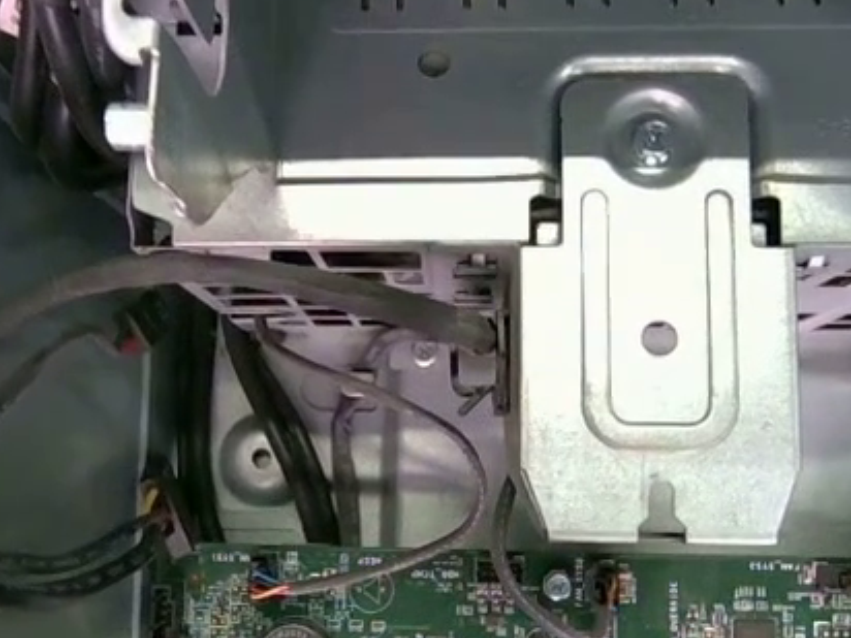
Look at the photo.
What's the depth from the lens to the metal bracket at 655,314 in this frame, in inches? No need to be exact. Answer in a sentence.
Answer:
Looking through the camera, the metal bracket at 655,314 is about 5 inches away.
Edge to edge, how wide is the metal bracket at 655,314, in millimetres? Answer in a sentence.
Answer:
The breadth of the metal bracket at 655,314 is about 46 millimetres.
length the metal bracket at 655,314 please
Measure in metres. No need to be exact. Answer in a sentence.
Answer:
At its longest, the metal bracket at 655,314 measures roughly 0.08 metres.
